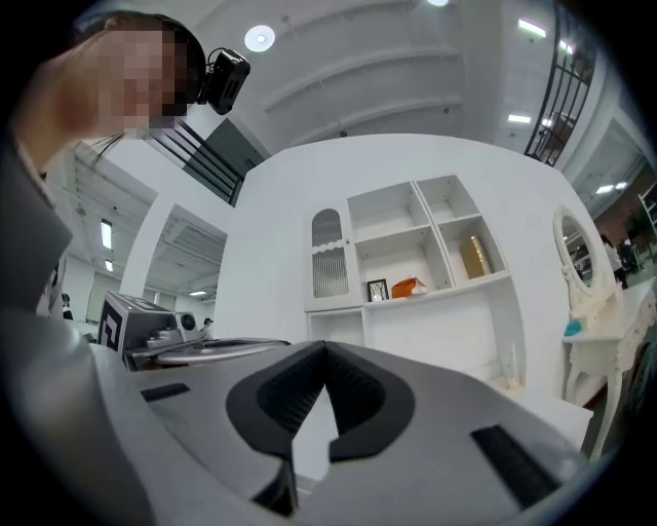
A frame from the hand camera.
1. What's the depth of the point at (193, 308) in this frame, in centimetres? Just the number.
422.5
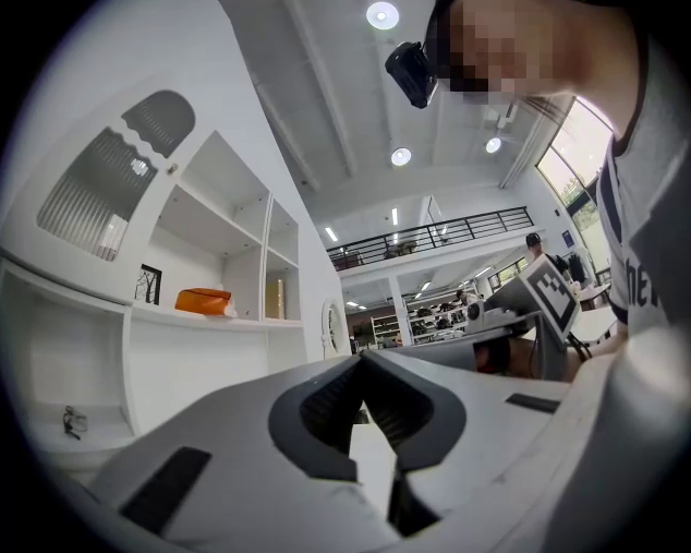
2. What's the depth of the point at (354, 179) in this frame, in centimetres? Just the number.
405.9
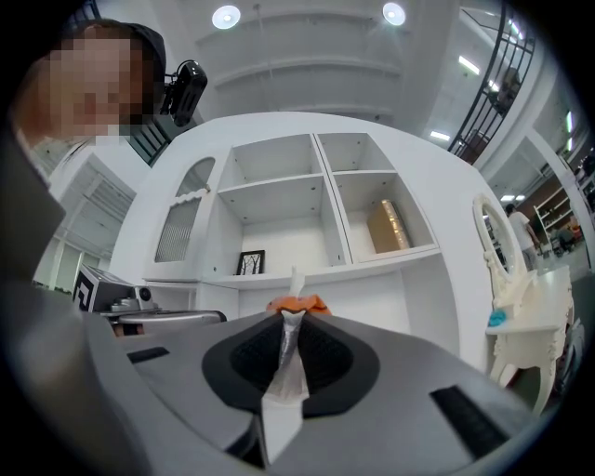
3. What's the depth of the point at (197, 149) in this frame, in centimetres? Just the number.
114.7
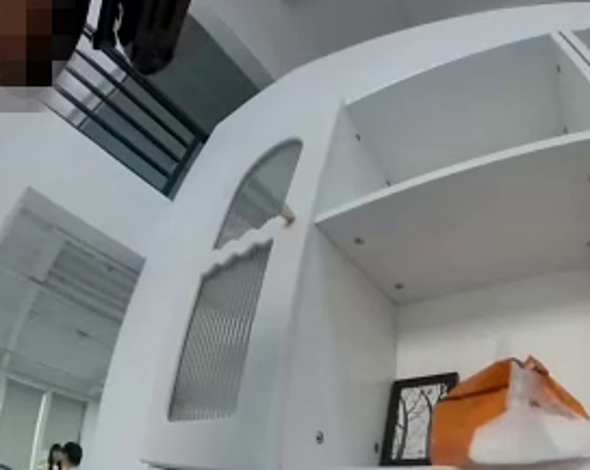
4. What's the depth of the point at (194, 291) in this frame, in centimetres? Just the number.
56.0
